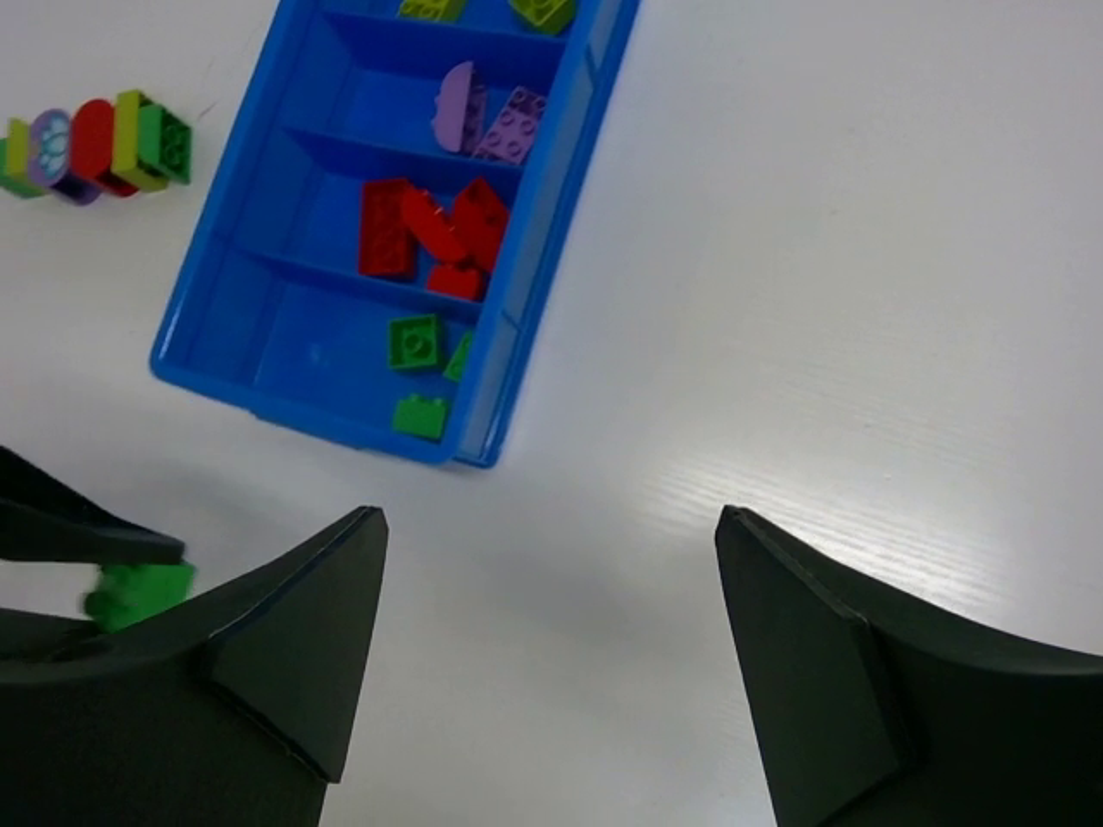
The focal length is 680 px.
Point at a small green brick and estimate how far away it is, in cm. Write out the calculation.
Position in the image: (416, 336)
Endpoints: (415, 317), (415, 369)
Apparent span = 369 - 317 = 52 px
Actual span ~ 3.3 cm
Distance = focal length * actual span / apparent span = 680 * 3.3 / 52 = 43.2 cm
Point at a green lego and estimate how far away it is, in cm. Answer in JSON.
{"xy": [131, 593], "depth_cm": 25.8}
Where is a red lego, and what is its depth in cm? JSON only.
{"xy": [388, 250], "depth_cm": 43.7}
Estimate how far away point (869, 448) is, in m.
0.377
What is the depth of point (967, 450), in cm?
36.7
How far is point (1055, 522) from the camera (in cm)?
35.3
